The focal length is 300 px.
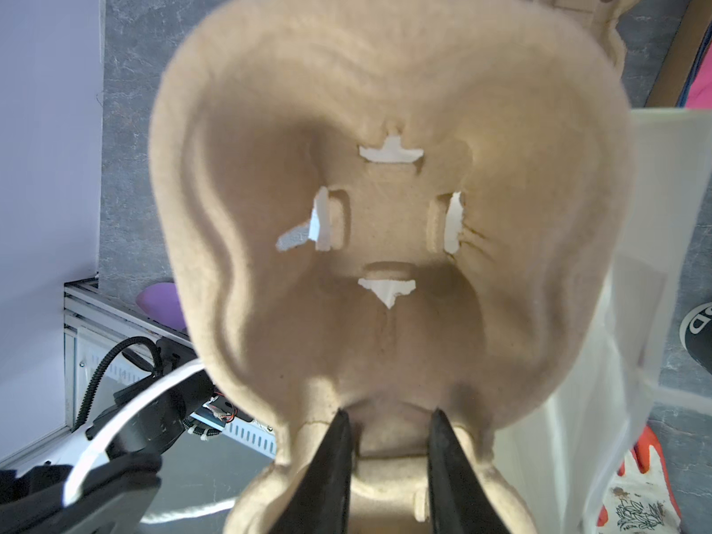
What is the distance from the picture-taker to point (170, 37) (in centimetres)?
44.0

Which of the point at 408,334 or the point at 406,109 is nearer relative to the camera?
the point at 406,109

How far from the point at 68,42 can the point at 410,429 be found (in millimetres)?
722

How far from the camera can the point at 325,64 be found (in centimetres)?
6.0

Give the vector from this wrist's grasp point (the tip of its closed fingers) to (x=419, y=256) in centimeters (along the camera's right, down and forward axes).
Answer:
(1.5, -5.1, 1.6)

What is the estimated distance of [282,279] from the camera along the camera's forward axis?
0.321 ft

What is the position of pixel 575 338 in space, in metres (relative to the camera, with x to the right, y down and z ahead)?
(0.056, 0.017, 0.071)

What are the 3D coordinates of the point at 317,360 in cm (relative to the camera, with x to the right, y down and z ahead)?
(-1.1, 2.8, 10.0)

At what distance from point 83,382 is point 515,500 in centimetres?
80.6

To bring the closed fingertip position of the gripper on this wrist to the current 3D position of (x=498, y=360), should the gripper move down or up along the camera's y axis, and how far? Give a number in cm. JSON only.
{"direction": "up", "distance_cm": 2.1}

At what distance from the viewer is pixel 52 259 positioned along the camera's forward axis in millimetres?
577

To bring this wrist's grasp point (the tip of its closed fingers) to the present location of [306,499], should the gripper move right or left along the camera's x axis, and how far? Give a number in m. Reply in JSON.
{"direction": "left", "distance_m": 0.019}

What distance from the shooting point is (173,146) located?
2.59 inches

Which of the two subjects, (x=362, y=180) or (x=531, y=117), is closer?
(x=531, y=117)

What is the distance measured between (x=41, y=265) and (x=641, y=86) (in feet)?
2.865

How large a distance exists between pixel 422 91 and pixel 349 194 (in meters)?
0.049

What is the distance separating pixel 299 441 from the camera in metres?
0.097

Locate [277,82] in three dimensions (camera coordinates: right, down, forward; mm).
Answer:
(-16, -37, 65)

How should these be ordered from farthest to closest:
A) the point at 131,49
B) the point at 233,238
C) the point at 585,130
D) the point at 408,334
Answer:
the point at 131,49
the point at 408,334
the point at 233,238
the point at 585,130

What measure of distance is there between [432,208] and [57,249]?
71.7 cm

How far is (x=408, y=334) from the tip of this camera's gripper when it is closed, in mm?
28

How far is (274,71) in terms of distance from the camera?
63 millimetres

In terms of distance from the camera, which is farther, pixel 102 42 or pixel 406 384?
pixel 102 42

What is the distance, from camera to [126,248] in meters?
0.544

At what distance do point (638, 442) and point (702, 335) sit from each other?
12.8cm

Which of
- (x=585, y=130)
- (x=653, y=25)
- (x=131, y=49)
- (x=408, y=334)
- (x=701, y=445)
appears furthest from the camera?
(x=131, y=49)

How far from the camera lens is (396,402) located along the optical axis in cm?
8.8
